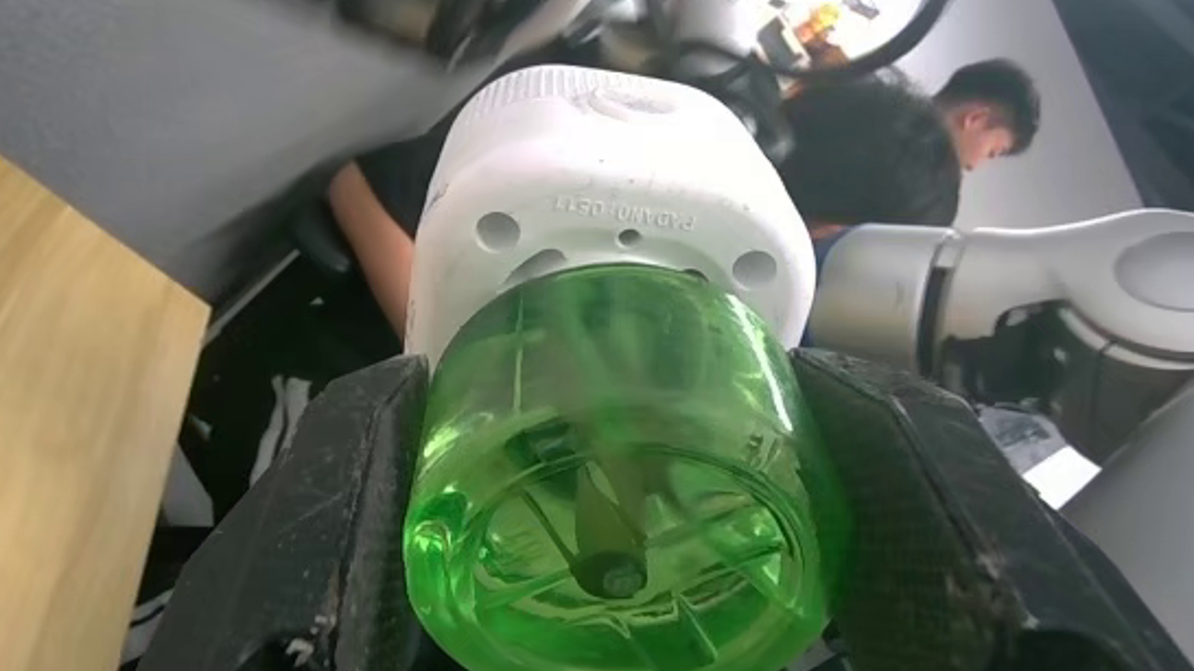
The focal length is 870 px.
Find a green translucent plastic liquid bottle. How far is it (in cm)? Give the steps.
Location: (615, 547)
Edges: (423, 453), (843, 528)
Apparent size = √((843 - 423)² + (528 - 453)²) = 427 px
Real size ≈ 4.0 cm
Distance = focal length · real size / apparent size = 870 · 4.0 / 427 = 8.1 cm
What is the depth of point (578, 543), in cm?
8.4
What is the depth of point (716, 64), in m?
0.323
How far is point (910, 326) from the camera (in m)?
0.318
